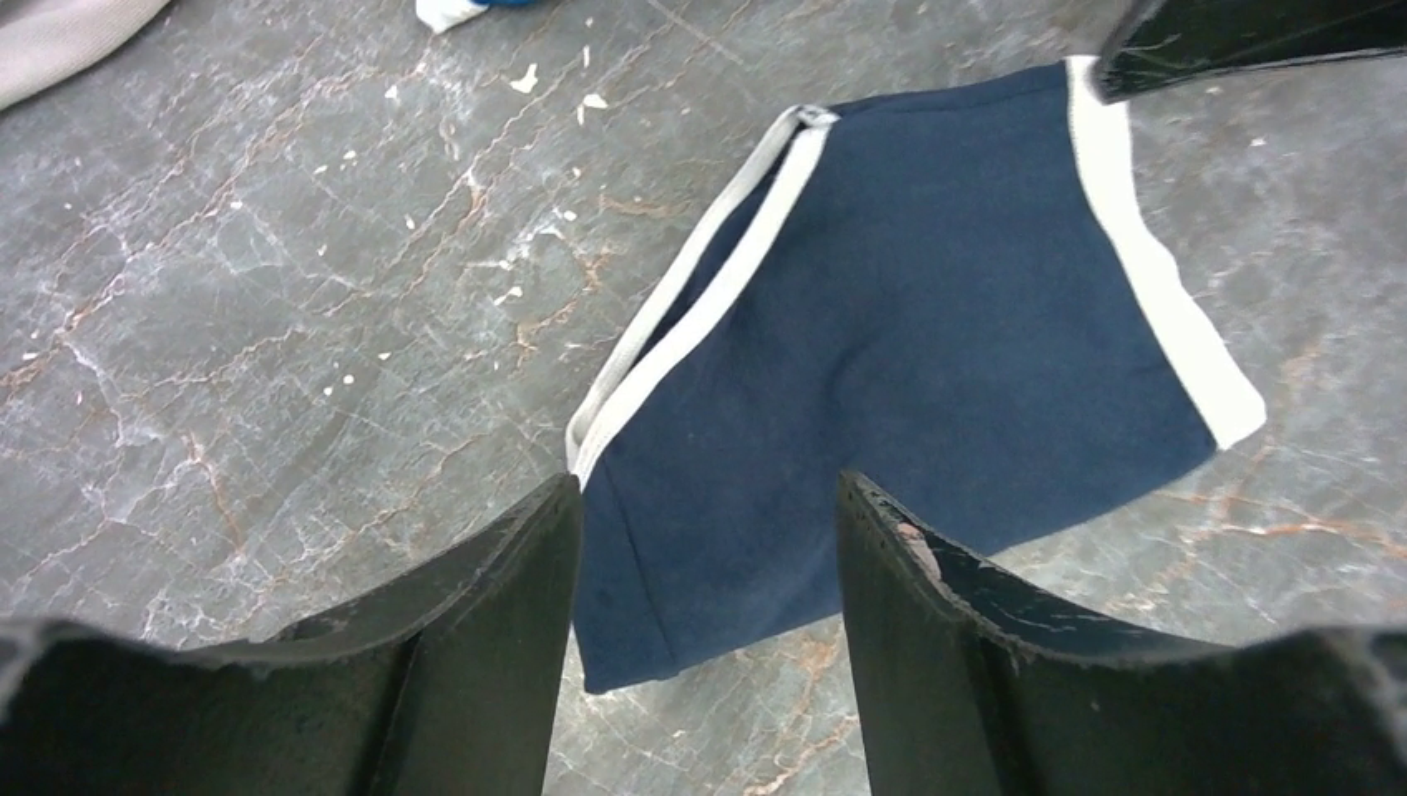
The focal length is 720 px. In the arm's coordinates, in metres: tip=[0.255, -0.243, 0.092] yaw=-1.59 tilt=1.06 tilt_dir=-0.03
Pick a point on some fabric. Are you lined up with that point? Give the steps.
Fabric: pixel (921, 322)
Going straight down, the gripper lands at: (705, 503)
Error right in the image ≈ 0.070 m
Error up in the image ≈ 0.057 m
Image right, in the arm's axes = (cos(yaw), sin(yaw)) = (cos(-1.59), sin(-1.59)) = (-0.019, -1.000)
Image up, in the arm's axes = (-sin(yaw), cos(yaw)) = (1.000, -0.019)
Move = error right × image right + error up × image up = 0.070 × (-0.019, -1.000) + 0.057 × (1.000, -0.019) = (0.056, -0.071) m
New position = tip + move = (0.255, -0.243) + (0.056, -0.071) = (0.311, -0.314) m
Length of the move = √(0.056² + (-0.071)²) = 0.090 m
Lined up (within 0.02 m)? 0.090 ≥ 0.02, so no
